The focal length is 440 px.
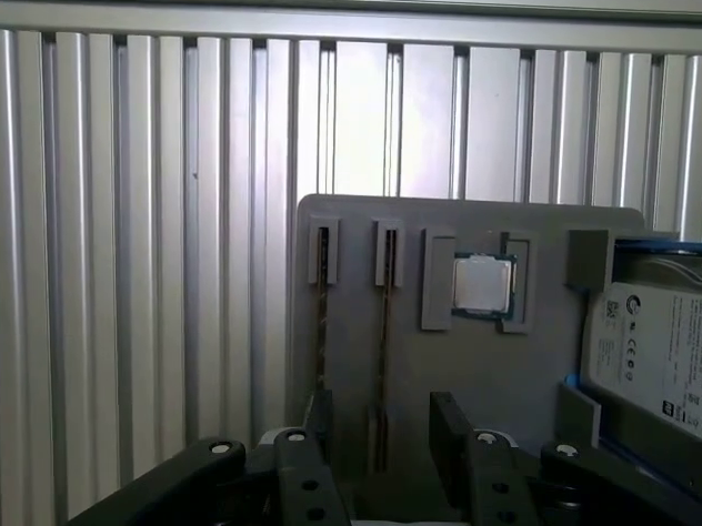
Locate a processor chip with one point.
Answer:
[483,285]

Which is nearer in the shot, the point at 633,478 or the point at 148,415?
the point at 633,478

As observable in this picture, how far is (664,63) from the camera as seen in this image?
0.26m

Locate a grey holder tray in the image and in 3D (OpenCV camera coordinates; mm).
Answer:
(352, 331), at (1, 40, 256)

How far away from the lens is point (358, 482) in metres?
0.26

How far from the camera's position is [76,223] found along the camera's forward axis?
0.838ft

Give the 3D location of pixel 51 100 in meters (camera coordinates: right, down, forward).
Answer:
(-0.174, -0.095, 0.253)

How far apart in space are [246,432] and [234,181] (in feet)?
0.50

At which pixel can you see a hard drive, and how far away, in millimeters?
(650,352), 204 millimeters

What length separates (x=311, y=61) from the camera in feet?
0.83

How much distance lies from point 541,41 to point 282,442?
264 mm

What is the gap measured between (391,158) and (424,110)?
0.03 meters

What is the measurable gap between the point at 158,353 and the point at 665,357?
0.874 ft

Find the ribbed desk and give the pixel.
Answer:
[129,275]

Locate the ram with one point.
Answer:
(383, 331)

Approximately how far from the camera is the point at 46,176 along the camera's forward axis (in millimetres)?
254

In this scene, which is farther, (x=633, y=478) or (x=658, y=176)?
(x=658, y=176)

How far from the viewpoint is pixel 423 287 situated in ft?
0.81

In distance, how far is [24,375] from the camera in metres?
0.26

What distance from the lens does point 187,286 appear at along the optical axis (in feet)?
0.85

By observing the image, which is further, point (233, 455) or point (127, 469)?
point (127, 469)

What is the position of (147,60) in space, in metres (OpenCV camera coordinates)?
(-0.117, -0.117, 0.251)
